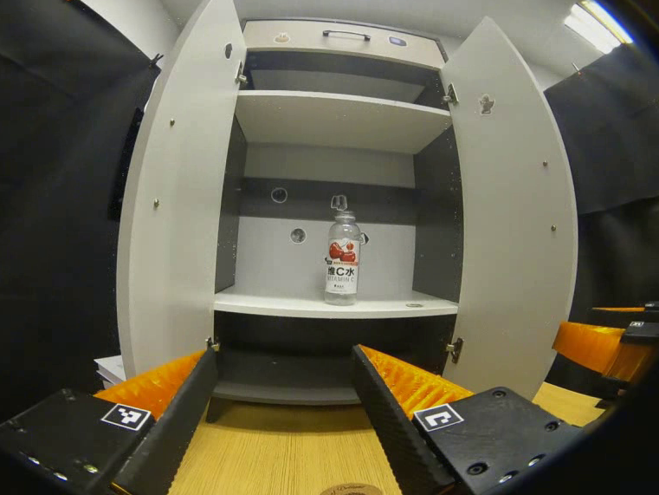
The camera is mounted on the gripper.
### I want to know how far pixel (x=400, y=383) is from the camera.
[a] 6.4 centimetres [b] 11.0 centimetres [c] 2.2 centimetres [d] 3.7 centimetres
b

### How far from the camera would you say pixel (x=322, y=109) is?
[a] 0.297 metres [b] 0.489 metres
b

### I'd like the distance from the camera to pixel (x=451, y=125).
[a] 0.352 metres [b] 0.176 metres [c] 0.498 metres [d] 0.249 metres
c

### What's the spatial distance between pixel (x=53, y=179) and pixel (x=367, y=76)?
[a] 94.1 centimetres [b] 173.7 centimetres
a

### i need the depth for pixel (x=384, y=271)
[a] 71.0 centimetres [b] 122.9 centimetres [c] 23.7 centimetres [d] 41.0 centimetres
a

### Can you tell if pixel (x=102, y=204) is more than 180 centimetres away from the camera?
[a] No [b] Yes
a

